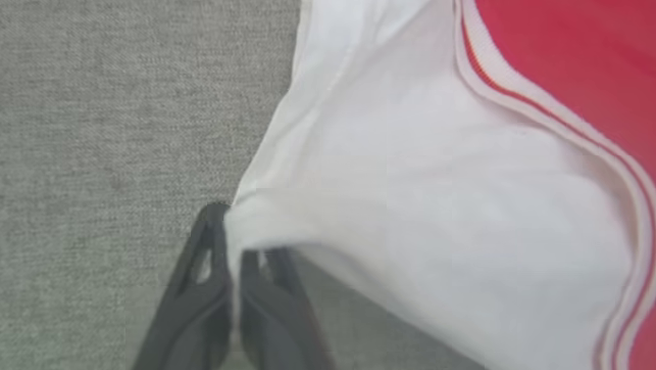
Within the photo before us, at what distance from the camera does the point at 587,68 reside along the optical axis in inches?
7.03

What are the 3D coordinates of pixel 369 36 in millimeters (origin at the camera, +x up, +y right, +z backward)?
(44, 12, -148)

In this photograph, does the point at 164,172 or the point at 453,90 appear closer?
the point at 164,172

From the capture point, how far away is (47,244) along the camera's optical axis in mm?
124

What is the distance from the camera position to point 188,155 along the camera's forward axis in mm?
142

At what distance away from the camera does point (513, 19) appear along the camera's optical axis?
0.586 feet

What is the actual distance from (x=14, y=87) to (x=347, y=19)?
101mm

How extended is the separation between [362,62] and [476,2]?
0.056 meters

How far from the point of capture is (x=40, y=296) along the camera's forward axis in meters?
0.120

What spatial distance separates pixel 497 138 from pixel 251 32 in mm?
83

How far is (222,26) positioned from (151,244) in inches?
2.96

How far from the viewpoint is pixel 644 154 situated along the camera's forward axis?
0.168 meters

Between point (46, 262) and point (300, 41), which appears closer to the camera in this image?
point (46, 262)

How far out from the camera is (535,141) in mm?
155

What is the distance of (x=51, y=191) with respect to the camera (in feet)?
0.423

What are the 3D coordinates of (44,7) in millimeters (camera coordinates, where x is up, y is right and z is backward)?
(58, -91, -148)

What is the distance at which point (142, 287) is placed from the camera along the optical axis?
0.127 m

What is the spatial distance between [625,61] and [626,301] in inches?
3.46

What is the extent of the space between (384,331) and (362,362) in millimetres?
10

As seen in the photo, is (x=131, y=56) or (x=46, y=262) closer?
(x=46, y=262)

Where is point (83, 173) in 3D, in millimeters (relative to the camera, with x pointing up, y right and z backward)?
(3, -69, -133)
